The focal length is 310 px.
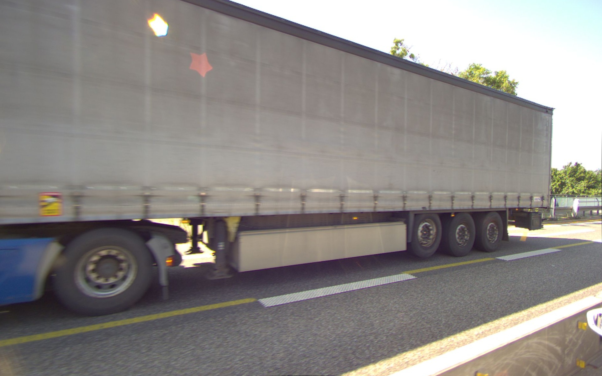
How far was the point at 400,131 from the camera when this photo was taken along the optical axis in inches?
240

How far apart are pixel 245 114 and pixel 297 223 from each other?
2112 mm

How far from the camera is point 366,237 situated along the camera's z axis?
5770 mm

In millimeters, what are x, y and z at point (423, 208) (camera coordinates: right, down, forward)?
(2670, 396, 6837)

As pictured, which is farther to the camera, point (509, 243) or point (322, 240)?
point (509, 243)

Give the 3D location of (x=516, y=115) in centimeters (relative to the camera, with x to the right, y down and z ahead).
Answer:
(587, -198, 850)

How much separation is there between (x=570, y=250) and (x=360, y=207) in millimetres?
6388

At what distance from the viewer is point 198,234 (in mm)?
4156

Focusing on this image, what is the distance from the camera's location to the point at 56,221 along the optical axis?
334 centimetres

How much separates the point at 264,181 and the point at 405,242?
3406mm

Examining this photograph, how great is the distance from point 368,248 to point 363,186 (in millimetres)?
1156

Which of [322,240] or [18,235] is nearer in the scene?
[18,235]

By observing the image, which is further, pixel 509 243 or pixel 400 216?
pixel 509 243

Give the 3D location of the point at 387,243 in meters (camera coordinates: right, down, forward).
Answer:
(1.66, 1.00, 6.06)

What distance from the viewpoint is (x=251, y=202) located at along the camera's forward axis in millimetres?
4483

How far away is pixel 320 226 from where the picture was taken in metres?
5.24

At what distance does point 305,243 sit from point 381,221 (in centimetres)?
183

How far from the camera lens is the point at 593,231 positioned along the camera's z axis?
12199 mm

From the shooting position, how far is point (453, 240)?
283 inches

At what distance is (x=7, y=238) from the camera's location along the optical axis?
3160mm

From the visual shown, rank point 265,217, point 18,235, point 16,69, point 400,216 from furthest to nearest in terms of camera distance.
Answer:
1. point 400,216
2. point 265,217
3. point 18,235
4. point 16,69

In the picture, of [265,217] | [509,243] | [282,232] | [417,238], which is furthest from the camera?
[509,243]

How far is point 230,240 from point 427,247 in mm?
5493
